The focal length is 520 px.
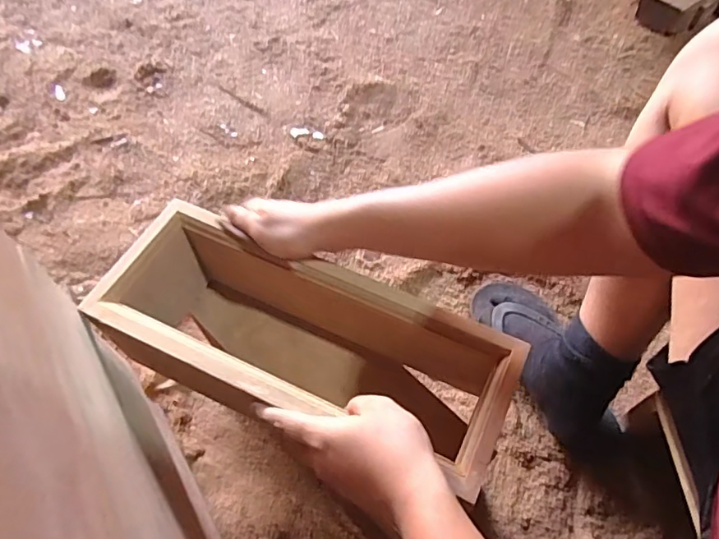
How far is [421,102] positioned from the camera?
1010 millimetres

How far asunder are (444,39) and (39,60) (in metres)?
0.806

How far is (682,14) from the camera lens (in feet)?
3.157

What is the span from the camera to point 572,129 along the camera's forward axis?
954mm

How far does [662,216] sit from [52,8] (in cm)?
130.3

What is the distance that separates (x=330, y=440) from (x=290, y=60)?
889 millimetres

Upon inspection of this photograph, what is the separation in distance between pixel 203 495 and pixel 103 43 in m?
0.918

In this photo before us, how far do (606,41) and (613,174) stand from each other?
2.839ft

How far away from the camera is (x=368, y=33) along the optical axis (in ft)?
3.697

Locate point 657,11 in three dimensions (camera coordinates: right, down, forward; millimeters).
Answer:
(589, -511, 987)

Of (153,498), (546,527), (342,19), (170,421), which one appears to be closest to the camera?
(153,498)

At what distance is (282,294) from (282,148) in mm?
462

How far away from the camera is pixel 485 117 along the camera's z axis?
0.987 m

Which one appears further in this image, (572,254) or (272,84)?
(272,84)

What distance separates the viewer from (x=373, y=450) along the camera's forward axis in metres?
0.390

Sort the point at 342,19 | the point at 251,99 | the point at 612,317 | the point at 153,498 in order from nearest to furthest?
the point at 153,498
the point at 612,317
the point at 251,99
the point at 342,19

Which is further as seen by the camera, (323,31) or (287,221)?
(323,31)

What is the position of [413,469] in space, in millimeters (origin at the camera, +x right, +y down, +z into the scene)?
(39, 144, 373)

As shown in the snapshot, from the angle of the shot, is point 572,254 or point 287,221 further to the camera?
point 287,221

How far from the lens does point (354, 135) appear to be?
97.1cm

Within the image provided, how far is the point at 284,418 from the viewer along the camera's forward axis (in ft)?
1.435

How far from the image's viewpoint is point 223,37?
1.131 metres

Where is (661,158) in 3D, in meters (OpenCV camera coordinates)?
(0.182, -0.067, 0.301)
